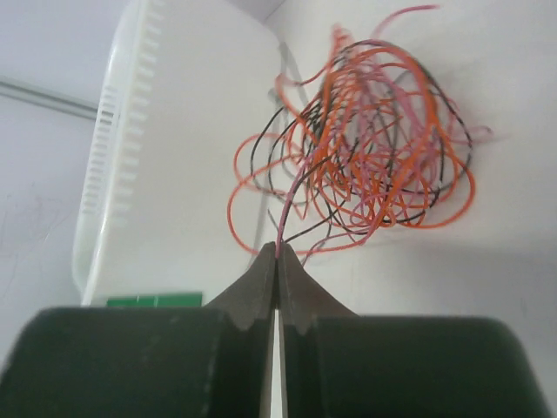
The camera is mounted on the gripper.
The surface at <231, 30> and the surface at <286, 57> are 0.076 m apart.
The surface at <438, 231> and the surface at <126, 253> are 0.215 m apart.
The surface at <487, 217> and the surface at <217, 248> are 0.216 m apart.
The surface at <126, 253> sits 0.253 m from the camera.
The distance from the camera to the surface at <487, 217> comes out to 0.174 m.
In this photo, of the surface at <217, 248> and the surface at <286, 57>, the one closer to the camera is the surface at <217, 248>.
Relative to the camera, the surface at <231, 30> sits at a depth of 0.304 m.
The distance between the lens and the surface at <438, 231> is 0.195 m.
